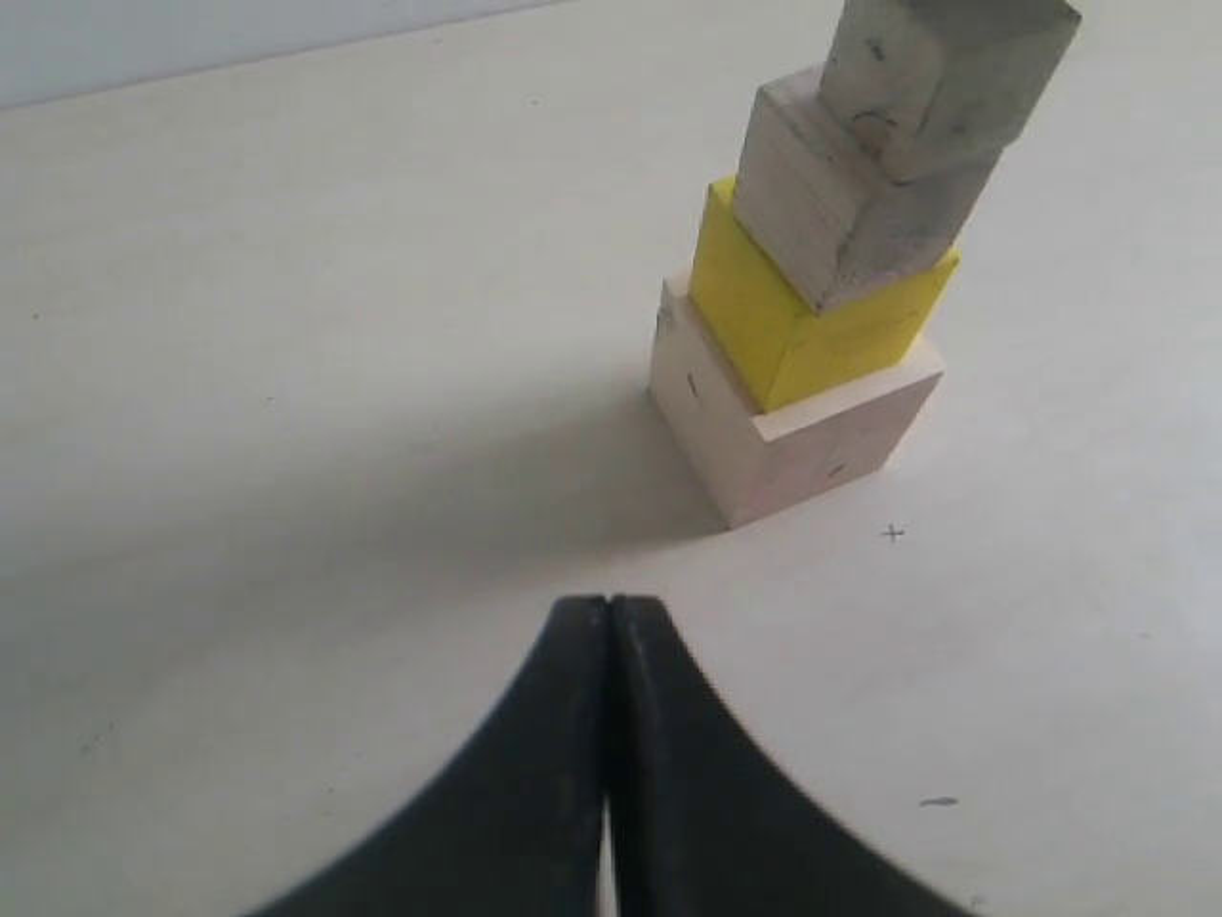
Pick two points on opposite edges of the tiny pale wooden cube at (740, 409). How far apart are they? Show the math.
Real size ≈ 10.6 cm
Edge pixels: (651, 386), (893, 450)
Size in the image = √((893 − 651)² + (450 − 386)²) = 250 px
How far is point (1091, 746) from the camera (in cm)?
35.6
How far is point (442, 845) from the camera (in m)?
0.066
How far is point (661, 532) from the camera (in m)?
0.395
